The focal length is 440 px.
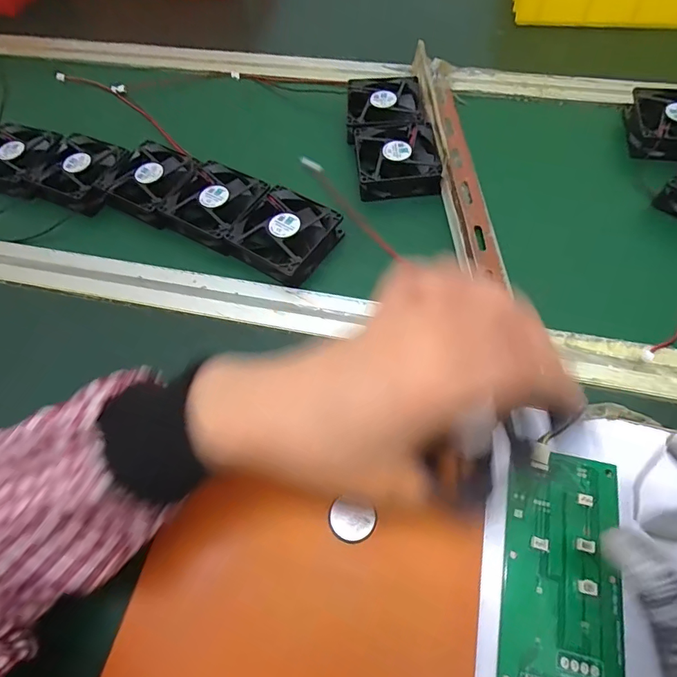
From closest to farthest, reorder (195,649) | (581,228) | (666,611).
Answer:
(666,611) → (195,649) → (581,228)

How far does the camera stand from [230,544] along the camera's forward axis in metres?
0.287

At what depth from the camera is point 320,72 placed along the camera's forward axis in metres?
0.552

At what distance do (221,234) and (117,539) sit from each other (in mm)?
265

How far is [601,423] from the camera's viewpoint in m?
0.301

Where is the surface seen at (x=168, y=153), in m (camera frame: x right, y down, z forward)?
(-0.181, -0.197, 0.474)

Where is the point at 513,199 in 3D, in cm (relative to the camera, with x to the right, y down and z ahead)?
(21.0, -16.7, 53.4)

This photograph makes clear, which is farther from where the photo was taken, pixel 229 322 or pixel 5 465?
pixel 229 322

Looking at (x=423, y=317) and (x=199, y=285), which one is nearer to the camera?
(x=423, y=317)

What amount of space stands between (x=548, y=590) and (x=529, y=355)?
16.6cm

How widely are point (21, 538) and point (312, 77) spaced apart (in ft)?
1.819

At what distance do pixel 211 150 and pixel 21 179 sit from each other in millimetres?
214

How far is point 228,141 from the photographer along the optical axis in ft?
1.856

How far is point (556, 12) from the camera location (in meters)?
0.551

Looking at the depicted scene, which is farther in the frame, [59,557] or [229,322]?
[229,322]

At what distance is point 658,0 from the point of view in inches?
20.51

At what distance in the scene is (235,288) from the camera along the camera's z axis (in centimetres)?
39.6

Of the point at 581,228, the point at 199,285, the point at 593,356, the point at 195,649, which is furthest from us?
the point at 581,228

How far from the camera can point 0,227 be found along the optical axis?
1.565 ft

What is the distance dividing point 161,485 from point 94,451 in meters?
0.037

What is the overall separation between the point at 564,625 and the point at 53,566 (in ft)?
0.887

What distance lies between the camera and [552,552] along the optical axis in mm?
267

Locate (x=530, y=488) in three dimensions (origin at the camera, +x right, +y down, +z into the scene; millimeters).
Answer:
(123, 95, 284)
